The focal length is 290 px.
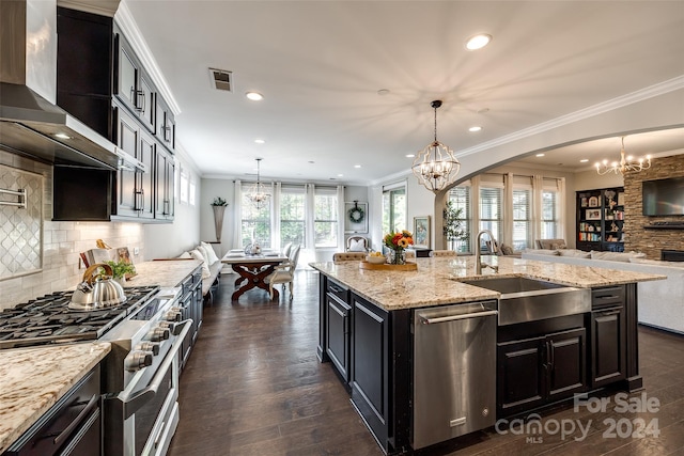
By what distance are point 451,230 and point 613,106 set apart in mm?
3823

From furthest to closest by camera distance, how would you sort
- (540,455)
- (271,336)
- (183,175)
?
(183,175) → (271,336) → (540,455)

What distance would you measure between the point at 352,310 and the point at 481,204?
21.2 ft

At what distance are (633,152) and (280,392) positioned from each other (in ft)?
26.4

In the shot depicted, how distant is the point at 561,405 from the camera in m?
2.13

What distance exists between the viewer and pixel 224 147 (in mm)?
5238

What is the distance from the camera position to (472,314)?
171cm

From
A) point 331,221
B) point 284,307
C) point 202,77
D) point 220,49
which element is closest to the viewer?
point 220,49

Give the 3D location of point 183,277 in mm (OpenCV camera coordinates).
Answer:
(-1391, 431, 2527)

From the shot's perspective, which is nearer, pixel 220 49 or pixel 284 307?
pixel 220 49

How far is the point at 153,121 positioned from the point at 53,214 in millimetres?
1149

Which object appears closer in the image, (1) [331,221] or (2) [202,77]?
(2) [202,77]

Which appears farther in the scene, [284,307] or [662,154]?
[662,154]

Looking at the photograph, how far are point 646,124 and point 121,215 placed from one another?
4.91m

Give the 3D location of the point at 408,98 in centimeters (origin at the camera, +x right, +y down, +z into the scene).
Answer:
(73, -142, 317)

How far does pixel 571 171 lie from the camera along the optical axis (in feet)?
26.9

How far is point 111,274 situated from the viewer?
5.42 feet

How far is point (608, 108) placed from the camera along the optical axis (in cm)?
329

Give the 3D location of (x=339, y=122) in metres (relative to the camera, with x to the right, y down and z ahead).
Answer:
(-0.04, -1.43, 3.90)

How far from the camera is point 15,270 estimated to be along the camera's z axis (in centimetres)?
154

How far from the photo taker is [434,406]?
1.65m

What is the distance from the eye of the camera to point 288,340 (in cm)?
339

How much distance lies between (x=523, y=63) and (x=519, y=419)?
2.78 metres
